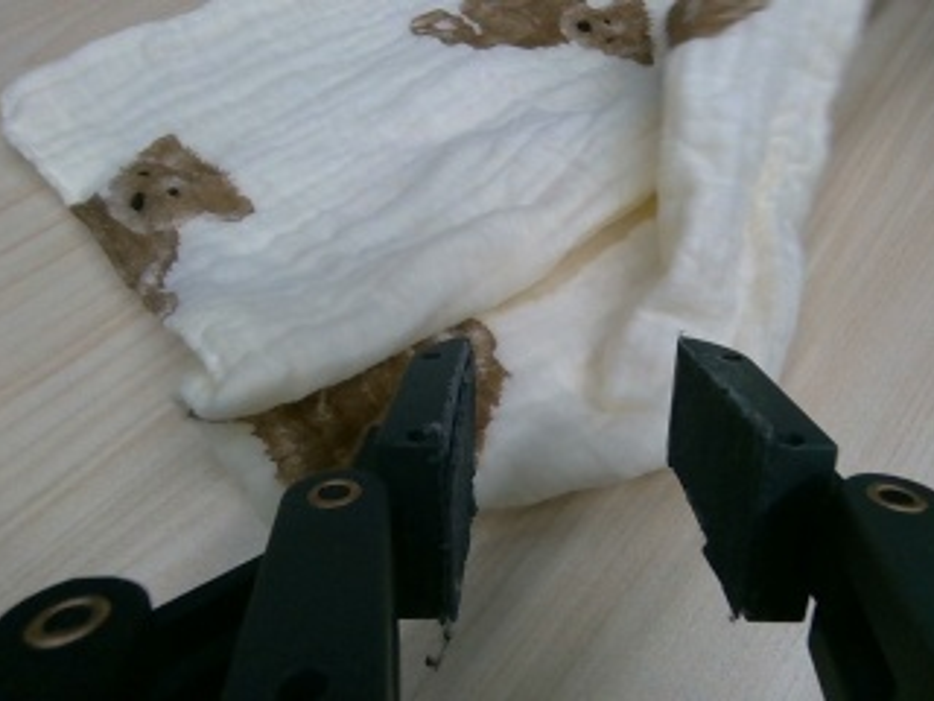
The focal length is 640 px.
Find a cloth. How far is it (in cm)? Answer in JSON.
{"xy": [427, 165], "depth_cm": 18.3}
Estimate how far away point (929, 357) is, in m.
0.163
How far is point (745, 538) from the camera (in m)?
0.077
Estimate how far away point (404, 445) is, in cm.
7.3
